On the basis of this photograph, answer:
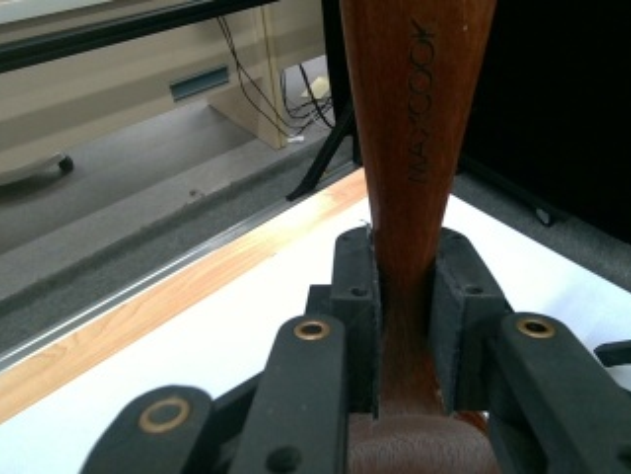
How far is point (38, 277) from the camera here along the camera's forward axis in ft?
4.86

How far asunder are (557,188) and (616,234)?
0.23 metres

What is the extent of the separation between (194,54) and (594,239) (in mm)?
1516

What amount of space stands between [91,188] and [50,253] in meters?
0.37

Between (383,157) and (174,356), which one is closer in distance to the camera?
(383,157)

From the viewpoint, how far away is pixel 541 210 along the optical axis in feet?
4.79

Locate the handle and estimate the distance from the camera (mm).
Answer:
[415, 149], 70 mm

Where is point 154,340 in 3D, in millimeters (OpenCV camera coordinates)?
(-172, 112, 477)

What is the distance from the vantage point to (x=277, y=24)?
5.269ft

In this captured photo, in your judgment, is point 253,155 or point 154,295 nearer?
point 154,295

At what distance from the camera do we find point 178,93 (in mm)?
1523

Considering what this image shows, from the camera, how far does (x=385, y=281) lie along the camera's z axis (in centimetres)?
9.3

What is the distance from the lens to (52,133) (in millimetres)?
1347

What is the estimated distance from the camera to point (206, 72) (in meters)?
1.55

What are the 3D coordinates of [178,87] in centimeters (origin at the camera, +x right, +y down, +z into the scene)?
(-46.6, -51.1, 151.2)

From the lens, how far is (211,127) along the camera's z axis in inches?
84.08

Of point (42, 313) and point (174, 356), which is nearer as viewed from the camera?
point (174, 356)

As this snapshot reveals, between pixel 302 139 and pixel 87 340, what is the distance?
5.300 ft
